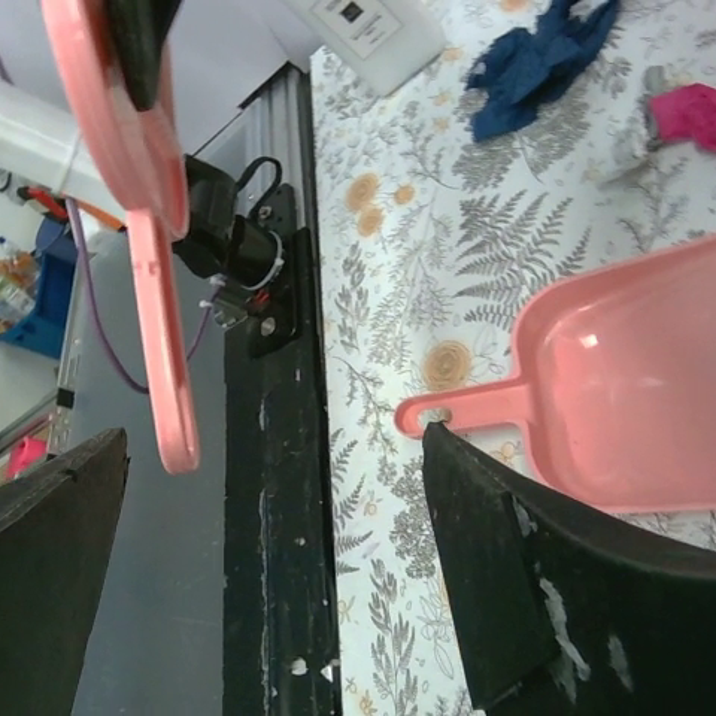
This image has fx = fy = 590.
To push the dustpan handle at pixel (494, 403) away from the gripper, which side of it should your hand go on, right or left, as seen from the camera?

Left.

To shift the view from the dustpan handle toward the pink dustpan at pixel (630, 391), should the camera pan left or right?

Right.

Where would you grab the pink dustpan, its right or left side, to pull it out toward the nearest side edge of the image?

Right.

